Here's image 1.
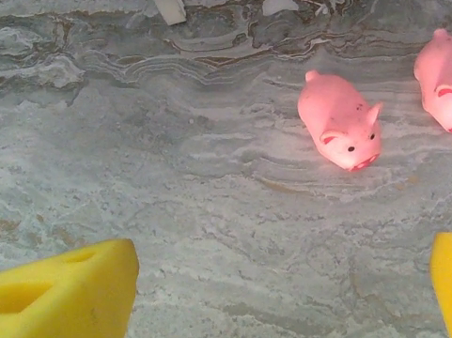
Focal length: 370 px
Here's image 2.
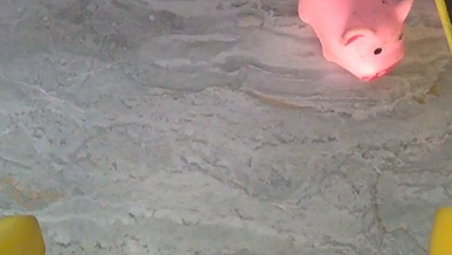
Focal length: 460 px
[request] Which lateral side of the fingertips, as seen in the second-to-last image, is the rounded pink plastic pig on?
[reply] Right.
